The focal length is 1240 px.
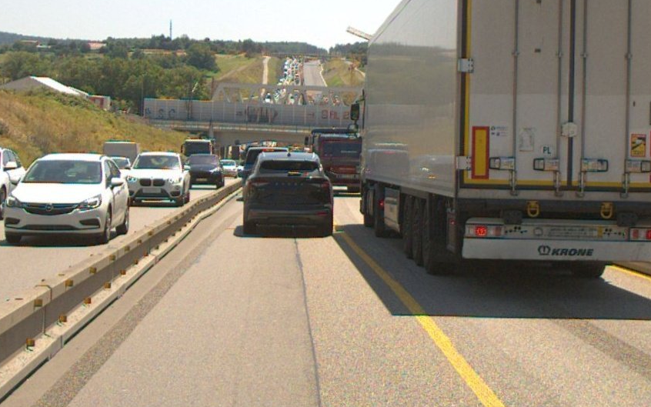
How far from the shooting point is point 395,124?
830 inches

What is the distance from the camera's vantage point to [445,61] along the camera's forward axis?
15.1 m

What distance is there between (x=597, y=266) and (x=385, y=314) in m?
5.06

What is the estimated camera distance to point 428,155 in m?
16.6

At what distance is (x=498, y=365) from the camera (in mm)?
9387

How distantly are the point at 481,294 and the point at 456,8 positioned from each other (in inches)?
123

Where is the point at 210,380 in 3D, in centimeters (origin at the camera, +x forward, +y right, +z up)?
(844, -78, -114)

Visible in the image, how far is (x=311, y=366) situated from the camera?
30.0 feet

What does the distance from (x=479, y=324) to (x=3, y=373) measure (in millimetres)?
5226

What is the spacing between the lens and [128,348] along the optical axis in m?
10.0

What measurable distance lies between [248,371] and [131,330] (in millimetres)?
2310

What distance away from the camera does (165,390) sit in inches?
319

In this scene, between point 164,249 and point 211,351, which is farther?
point 164,249

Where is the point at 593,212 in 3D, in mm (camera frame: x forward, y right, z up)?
(15502, 3327, -108)

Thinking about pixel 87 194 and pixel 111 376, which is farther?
pixel 87 194

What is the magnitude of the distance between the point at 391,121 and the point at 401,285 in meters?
7.42

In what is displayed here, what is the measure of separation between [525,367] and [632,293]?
5.80 metres

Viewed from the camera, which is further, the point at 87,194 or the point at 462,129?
the point at 87,194

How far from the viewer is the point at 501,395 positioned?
8.23 m

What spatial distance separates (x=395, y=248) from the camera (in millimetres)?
21439

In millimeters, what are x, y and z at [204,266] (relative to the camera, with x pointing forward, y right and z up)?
(17297, -1686, -832)

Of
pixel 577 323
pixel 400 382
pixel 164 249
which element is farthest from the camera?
pixel 164 249

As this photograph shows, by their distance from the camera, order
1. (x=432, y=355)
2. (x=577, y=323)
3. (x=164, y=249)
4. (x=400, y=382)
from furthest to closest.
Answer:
(x=164, y=249), (x=577, y=323), (x=432, y=355), (x=400, y=382)
